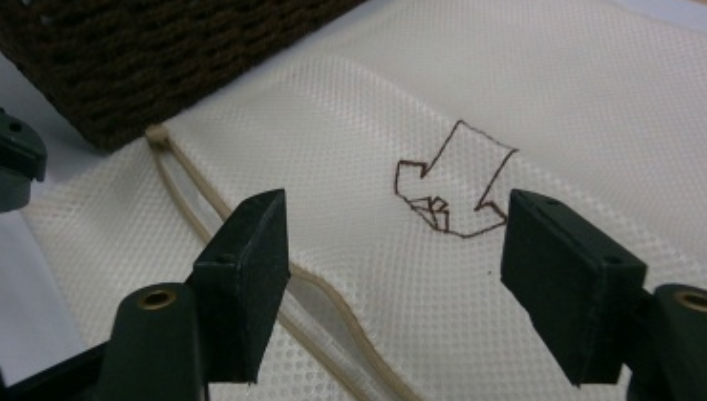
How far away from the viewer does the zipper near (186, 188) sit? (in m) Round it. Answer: 0.21 m
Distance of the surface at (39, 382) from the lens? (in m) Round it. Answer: 0.06 m
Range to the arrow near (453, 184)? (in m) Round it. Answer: 0.20 m
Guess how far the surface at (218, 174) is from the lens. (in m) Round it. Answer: 0.21 m
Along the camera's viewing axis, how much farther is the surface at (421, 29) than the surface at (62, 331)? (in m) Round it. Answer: 0.11 m
